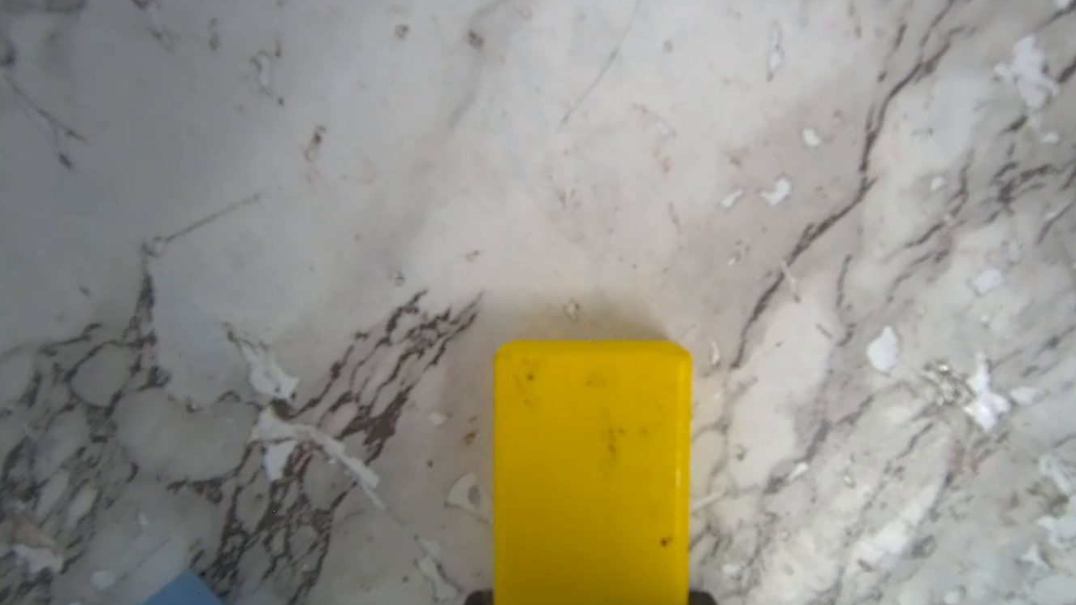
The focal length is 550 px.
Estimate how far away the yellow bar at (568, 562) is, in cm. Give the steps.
Real size: about 2.7 cm
Edge pixels: (495, 562), (687, 563)
Size in the image = sqrt((687 - 495)^2 + (563 - 562)^2) = 192 px
Distance from the camera = focal length * real size / size in the image = 550 * 2.7 / 192 = 7.7 cm
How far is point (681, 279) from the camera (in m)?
0.096
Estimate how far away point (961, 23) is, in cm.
9.2
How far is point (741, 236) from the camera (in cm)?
9.5
